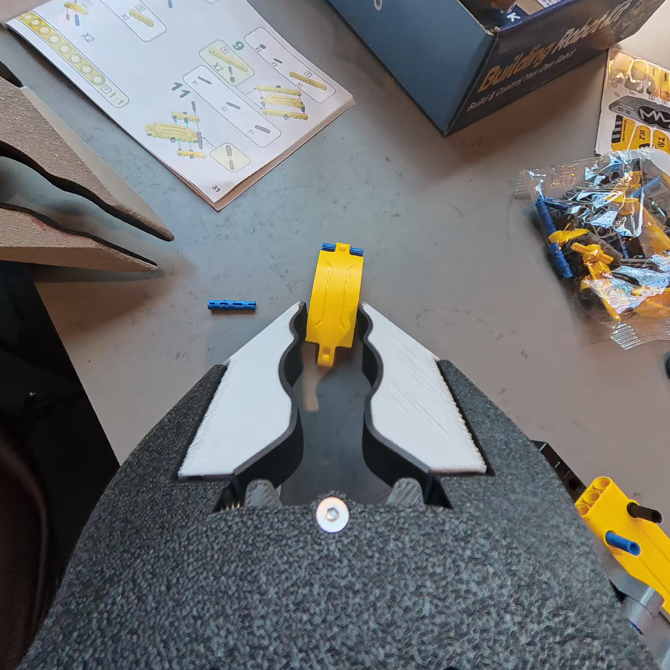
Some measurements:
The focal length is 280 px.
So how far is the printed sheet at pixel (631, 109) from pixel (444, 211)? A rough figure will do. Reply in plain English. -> A string stretched from the printed sheet at pixel (631, 109) to pixel (444, 211) would measure 20 centimeters.
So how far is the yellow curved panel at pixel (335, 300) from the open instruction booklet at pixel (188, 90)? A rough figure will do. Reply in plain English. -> A string stretched from the yellow curved panel at pixel (335, 300) to the open instruction booklet at pixel (188, 90) would measure 17 centimeters.
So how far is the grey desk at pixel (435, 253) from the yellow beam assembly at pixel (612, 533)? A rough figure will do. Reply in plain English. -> A string stretched from the grey desk at pixel (435, 253) to the yellow beam assembly at pixel (612, 533) would measure 15 centimeters.
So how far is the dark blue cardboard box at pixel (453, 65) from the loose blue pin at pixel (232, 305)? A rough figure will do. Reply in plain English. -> A string stretched from the dark blue cardboard box at pixel (453, 65) to the loose blue pin at pixel (232, 305) would measure 19 centimeters.
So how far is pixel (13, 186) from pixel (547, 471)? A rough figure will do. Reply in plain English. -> A string stretched from pixel (13, 186) to pixel (547, 471) would measure 26 centimeters.
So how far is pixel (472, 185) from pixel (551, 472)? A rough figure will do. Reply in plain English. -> A string stretched from pixel (472, 185) to pixel (551, 472) would measure 19 centimeters.
